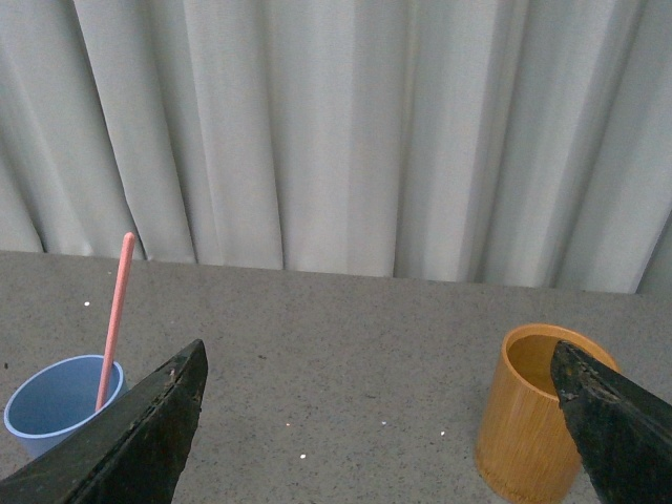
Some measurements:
Question: Is the bamboo holder at (534, 415) farther from the camera than the cup at (58, 401)? Return a boolean.
Answer: false

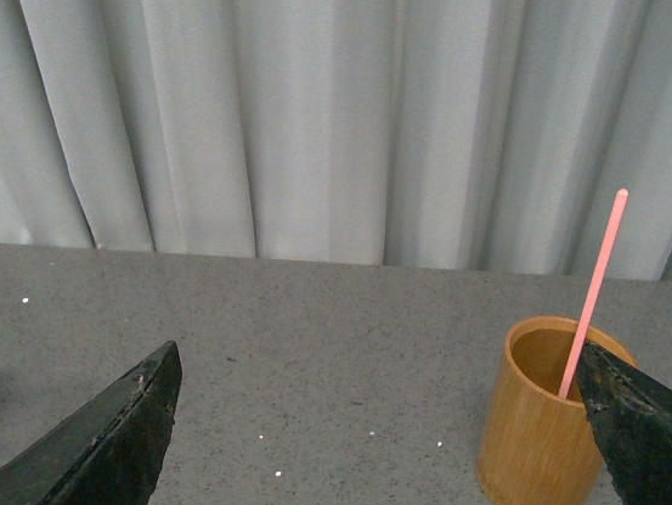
Question: Is the bamboo holder at (548, 424) farther from the camera than the surface at (628, 284)? Return a boolean.
Answer: false

